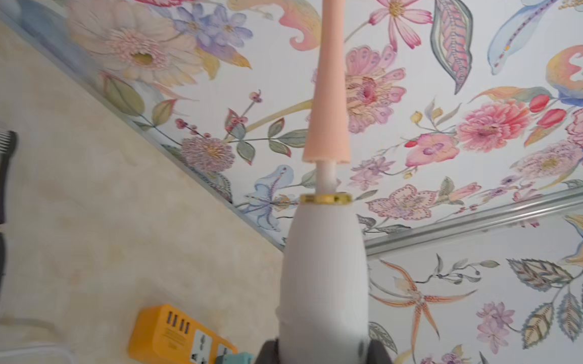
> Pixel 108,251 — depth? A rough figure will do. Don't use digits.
fifteen inches
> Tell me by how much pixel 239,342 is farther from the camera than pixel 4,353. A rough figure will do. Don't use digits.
eleven inches
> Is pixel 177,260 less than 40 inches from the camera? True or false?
true
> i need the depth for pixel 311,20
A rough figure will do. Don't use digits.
fifteen inches
